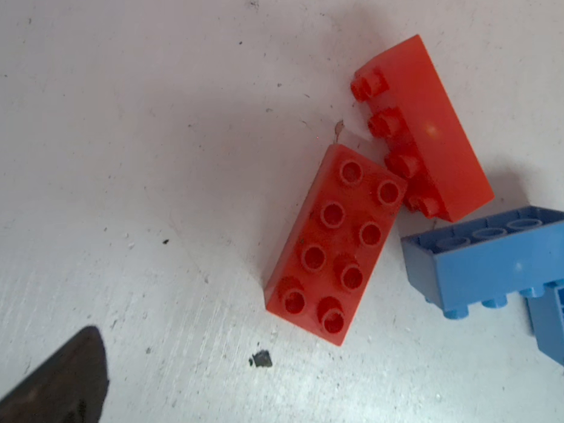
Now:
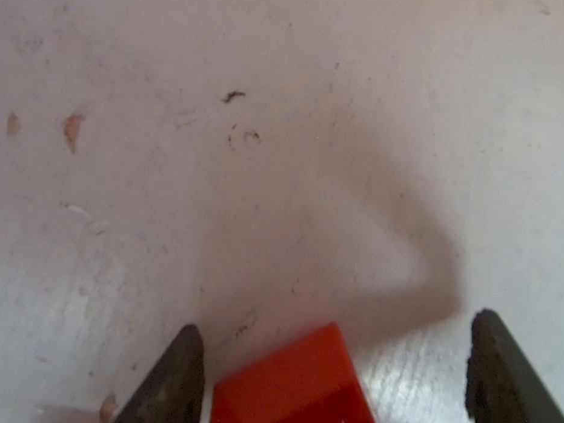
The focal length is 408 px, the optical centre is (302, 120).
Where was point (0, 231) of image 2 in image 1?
[290, 25]
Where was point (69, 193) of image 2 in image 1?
[324, 9]
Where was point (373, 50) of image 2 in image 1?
out of view
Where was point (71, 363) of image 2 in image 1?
[320, 100]
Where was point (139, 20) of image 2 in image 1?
out of view
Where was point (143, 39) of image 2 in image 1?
out of view
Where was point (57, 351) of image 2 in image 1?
[314, 92]
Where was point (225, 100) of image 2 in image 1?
out of view
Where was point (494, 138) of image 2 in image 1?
out of view
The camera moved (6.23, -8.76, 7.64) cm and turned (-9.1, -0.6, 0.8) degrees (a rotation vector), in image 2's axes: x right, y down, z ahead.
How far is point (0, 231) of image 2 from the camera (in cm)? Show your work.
Match in image 1: (290, 25)
Lens distortion: small, but non-square pixels can throw off triangulation
Estimated depth ≈ 8.9 cm
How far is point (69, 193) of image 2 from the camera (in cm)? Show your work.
Match in image 1: (324, 9)
Lens distortion: small, but non-square pixels can throw off triangulation
Estimated depth ≈ 9.1 cm
